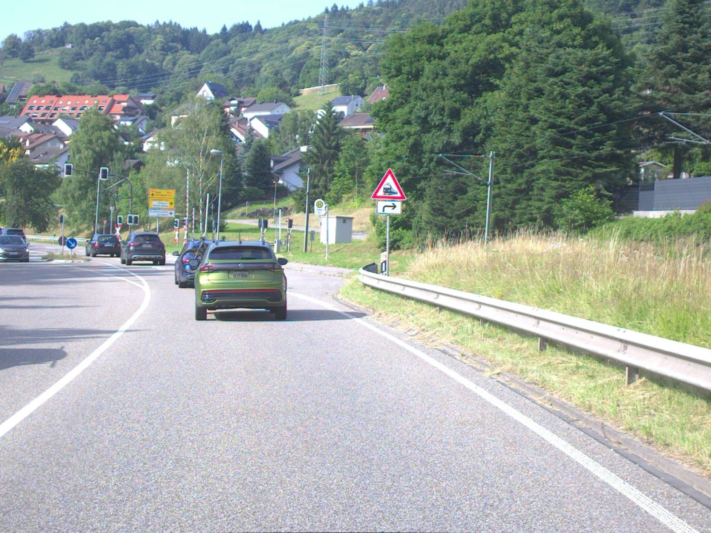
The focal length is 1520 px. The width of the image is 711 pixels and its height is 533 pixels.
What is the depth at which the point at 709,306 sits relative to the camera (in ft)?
58.0

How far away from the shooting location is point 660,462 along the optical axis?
1043 cm

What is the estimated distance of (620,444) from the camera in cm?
1147

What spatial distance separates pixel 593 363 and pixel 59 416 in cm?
550

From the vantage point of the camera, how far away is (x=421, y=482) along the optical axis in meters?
9.62

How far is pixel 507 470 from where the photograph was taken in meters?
10.1

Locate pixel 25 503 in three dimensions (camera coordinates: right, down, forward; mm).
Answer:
(-1901, 1355, 8753)

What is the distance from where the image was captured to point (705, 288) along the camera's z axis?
21.1m

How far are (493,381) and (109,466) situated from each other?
272 inches

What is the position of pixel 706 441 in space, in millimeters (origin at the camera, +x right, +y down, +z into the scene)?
(2352, 1163, 10246)

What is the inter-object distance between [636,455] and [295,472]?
2549mm

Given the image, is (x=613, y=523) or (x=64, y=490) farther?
(x=64, y=490)

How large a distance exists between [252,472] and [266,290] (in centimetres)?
1723

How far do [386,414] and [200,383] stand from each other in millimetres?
3201

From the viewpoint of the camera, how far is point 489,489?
9382 millimetres

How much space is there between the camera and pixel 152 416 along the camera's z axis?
13.0m

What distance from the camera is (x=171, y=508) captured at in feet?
27.9

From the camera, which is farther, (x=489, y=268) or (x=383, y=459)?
(x=489, y=268)

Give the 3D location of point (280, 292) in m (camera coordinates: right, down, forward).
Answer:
(-1.33, 0.47, 27.09)

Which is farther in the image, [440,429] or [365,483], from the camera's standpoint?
[440,429]

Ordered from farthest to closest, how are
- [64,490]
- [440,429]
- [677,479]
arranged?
[440,429]
[677,479]
[64,490]

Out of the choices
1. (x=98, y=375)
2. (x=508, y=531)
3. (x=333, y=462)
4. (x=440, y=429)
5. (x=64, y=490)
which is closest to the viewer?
(x=508, y=531)

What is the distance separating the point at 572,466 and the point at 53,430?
4227 millimetres
